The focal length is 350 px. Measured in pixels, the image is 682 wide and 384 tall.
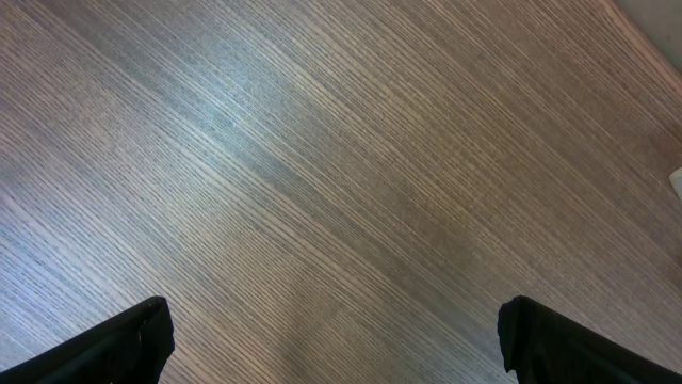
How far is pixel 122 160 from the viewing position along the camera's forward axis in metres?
0.21

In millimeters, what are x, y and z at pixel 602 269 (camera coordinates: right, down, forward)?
(181, 53, 238)

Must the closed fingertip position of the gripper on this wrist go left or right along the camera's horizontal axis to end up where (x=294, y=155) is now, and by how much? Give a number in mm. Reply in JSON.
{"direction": "left", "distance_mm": 30}

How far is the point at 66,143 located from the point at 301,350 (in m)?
0.20

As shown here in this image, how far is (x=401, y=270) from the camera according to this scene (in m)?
0.23

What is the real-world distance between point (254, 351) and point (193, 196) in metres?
0.11

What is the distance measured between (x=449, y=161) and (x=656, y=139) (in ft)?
0.49

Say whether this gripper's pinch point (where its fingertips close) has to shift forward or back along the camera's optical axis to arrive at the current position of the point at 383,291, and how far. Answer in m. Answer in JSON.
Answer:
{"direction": "forward", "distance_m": 0.131}

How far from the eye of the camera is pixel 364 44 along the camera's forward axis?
0.22 metres

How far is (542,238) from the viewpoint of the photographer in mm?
234

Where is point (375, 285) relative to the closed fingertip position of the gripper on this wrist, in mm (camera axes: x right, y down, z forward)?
(22, 27, 131)

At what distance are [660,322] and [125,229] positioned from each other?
36.7cm

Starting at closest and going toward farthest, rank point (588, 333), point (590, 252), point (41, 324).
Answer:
point (588, 333), point (41, 324), point (590, 252)

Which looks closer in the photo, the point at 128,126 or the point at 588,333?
the point at 588,333

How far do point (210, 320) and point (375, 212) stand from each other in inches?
4.95

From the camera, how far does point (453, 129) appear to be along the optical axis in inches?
8.99

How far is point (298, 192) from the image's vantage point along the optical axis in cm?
22.2

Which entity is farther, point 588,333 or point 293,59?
point 293,59

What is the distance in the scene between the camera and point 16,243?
21.0 cm

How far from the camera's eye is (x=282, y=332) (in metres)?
0.22

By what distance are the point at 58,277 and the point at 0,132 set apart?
3.72 inches

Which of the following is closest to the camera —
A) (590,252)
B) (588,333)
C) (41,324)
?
(588,333)

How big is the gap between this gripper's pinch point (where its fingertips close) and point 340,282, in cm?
13.1

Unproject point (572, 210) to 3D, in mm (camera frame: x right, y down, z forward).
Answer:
(158, 12, 236)

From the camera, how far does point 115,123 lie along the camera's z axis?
8.37 inches

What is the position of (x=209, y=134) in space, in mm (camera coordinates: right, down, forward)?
(-84, -36, 217)
